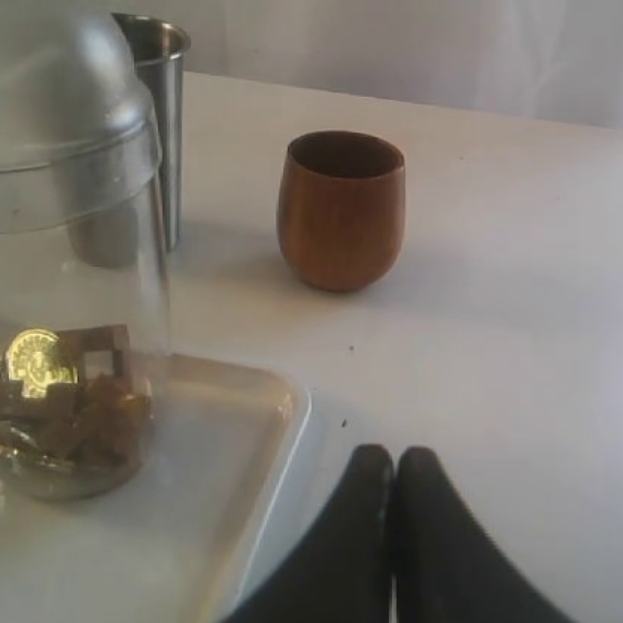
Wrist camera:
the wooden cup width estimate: 7.2cm.
